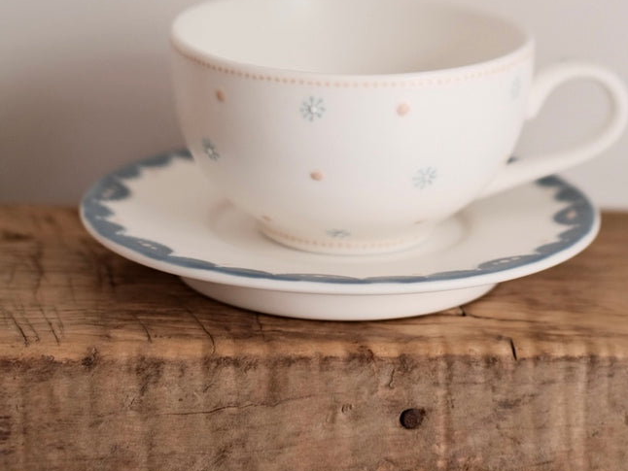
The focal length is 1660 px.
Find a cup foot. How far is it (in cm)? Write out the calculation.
Pixel: (346, 242)
Endpoints: (262, 232), (422, 242)
Size in the image = sqrt((422 - 262)**2 + (242 - 232)**2) = 160 px
Real size ~ 4.9 cm
Distance = focal length * real size / size in the image = 1660 * 4.9 / 160 = 50.8 cm
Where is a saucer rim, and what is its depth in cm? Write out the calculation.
Pixel: (328, 281)
Endpoints: (87, 230), (576, 253)
Size in the image = sqrt((576 - 87)**2 + (253 - 230)**2) = 490 px
Real size ~ 14.5 cm
Distance = focal length * real size / size in the image = 1660 * 14.5 / 490 = 49.1 cm
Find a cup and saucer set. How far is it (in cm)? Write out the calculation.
Pixel: (352, 159)
Endpoints: (87, 190), (624, 128)
Size in the image = sqrt((624 - 87)**2 + (190 - 128)**2) = 541 px
Real size ~ 16.2 cm
Distance = focal length * real size / size in the image = 1660 * 16.2 / 541 = 49.7 cm
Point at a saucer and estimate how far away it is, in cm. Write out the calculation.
Pixel: (329, 283)
Endpoints: (87, 228), (577, 252)
Size in the image = sqrt((577 - 87)**2 + (252 - 228)**2) = 491 px
Real size ~ 14.9 cm
Distance = focal length * real size / size in the image = 1660 * 14.9 / 491 = 50.4 cm
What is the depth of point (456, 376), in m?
0.472
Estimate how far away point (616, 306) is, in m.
0.511
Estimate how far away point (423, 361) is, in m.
0.470
